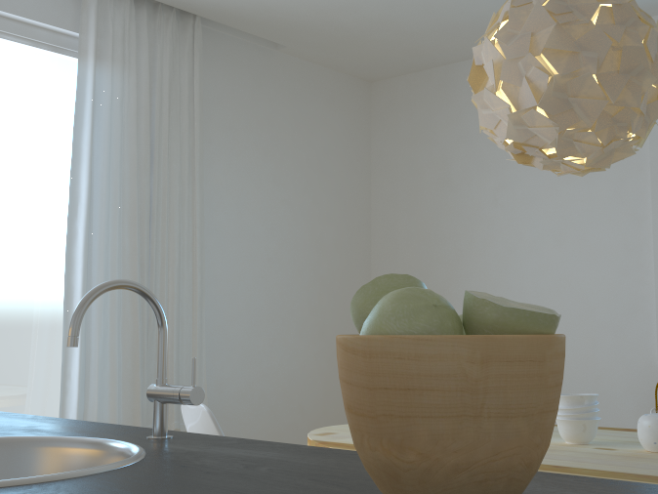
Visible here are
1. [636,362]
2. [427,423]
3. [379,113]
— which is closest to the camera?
[427,423]

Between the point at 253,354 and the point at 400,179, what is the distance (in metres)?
1.48

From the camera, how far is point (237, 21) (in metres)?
4.55

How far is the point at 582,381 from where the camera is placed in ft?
14.6

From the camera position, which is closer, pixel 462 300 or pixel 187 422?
pixel 187 422

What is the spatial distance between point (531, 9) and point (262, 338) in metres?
2.73

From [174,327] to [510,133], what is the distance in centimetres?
221

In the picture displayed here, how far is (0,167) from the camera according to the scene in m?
3.87

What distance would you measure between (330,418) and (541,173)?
189 cm

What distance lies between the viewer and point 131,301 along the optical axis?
4.07 meters

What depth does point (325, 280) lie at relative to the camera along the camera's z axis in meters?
5.19

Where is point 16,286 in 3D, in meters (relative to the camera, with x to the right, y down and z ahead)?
(-1.36, 0.17, 3.89)

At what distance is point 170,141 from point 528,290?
6.79 ft

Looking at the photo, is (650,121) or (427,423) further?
(650,121)

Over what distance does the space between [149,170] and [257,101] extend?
93 cm

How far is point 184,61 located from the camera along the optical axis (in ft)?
14.6

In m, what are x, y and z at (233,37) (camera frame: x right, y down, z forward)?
(-0.52, -1.15, 4.77)

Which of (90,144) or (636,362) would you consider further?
(636,362)

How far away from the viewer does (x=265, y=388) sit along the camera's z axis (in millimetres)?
4785

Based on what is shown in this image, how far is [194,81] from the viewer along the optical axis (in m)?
4.47

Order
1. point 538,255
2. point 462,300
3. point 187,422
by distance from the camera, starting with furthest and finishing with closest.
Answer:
1. point 462,300
2. point 538,255
3. point 187,422

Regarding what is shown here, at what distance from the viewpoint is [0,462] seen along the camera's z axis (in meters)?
1.20

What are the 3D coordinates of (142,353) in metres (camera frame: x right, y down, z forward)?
(-0.86, 0.49, 4.09)
